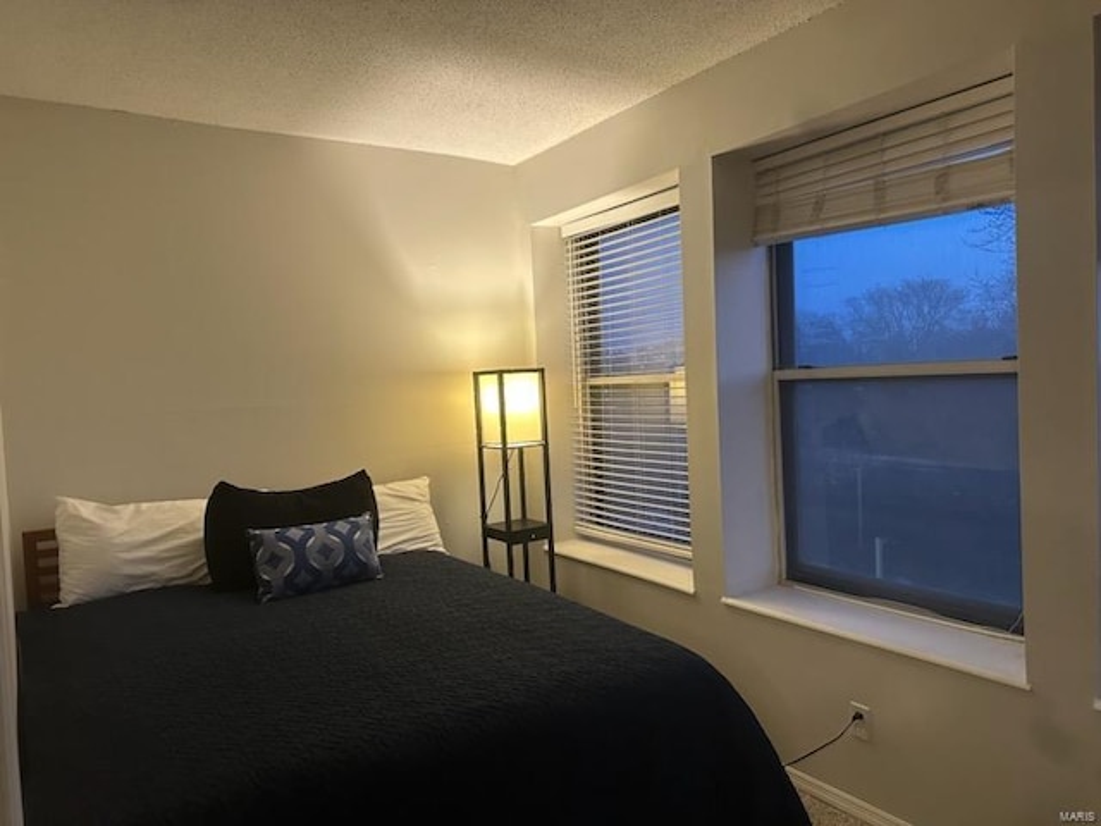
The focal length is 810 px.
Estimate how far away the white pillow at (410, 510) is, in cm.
322.9
